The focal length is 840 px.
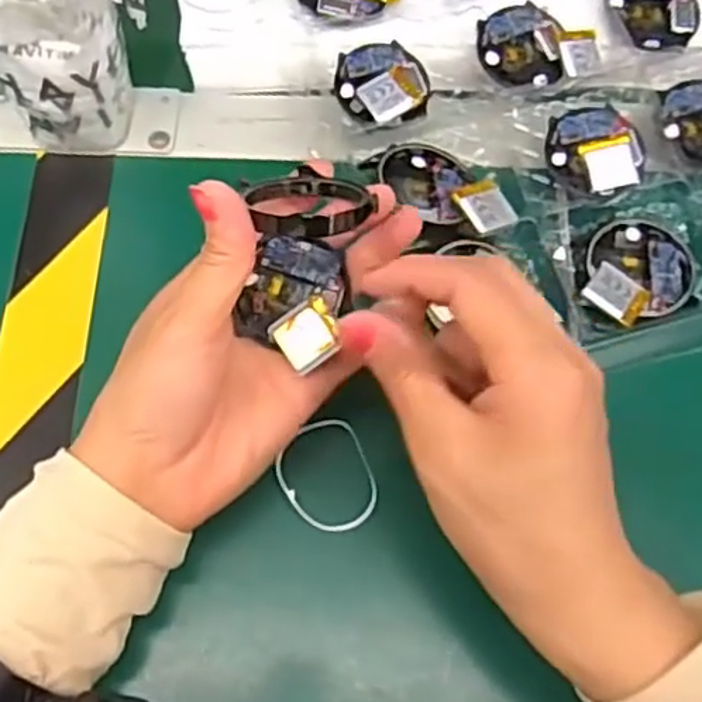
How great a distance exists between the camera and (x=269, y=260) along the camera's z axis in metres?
0.299

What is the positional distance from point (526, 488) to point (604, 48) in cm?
23.8

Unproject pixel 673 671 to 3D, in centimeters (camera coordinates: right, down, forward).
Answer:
(8.9, 9.0, 25.6)

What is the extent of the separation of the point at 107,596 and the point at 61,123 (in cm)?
21.3

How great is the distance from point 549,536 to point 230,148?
0.243 meters

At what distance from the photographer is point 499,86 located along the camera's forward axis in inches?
15.31

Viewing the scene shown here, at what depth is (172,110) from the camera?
40.6cm

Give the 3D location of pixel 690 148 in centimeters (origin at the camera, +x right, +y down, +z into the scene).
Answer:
(14.8, -9.1, 38.3)

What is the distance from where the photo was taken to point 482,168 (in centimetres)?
38.1

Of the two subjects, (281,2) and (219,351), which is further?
(281,2)

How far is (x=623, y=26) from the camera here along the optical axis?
39.7 cm

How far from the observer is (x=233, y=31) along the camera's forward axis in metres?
0.392

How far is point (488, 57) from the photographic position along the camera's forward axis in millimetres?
388

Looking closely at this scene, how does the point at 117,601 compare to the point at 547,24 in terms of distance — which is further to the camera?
the point at 547,24

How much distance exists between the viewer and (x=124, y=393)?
273 mm

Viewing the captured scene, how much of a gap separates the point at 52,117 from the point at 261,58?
104mm

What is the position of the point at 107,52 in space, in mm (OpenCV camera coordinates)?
(-107, -130, 346)

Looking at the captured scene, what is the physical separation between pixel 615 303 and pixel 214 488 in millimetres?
178

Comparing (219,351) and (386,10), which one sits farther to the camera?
(386,10)

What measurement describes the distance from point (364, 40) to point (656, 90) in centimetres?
13.4

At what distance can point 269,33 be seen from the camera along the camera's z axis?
391mm
